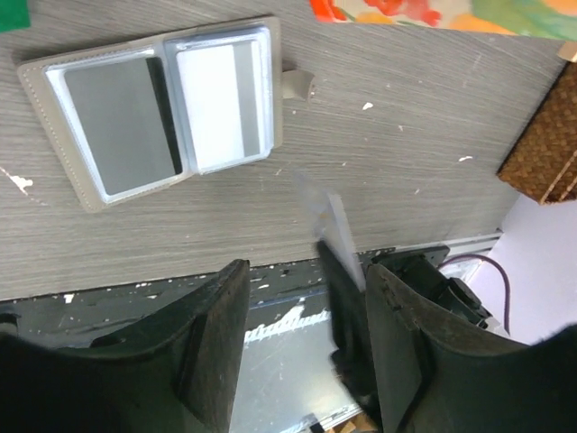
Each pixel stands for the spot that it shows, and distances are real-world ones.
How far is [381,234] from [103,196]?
363 mm

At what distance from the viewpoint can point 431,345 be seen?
0.209 ft

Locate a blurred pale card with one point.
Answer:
(334, 225)

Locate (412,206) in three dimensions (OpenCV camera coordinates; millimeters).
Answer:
(171, -14, 525)

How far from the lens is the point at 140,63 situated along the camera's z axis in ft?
0.767

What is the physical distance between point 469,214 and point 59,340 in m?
0.596

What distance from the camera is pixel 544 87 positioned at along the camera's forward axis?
1.721 ft

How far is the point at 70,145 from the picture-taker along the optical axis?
24.2 centimetres

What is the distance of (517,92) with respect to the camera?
19.48 inches

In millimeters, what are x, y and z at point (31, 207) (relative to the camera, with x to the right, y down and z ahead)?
(-167, -6, 262)

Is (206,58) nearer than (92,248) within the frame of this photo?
Yes

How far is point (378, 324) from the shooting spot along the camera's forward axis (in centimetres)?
11.1

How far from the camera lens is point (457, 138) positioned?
0.483m

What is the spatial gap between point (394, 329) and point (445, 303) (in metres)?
0.495

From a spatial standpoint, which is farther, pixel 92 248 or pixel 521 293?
pixel 521 293

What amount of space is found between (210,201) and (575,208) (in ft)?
2.271

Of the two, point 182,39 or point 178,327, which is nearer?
point 178,327

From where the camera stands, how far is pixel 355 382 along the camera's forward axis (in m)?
0.242
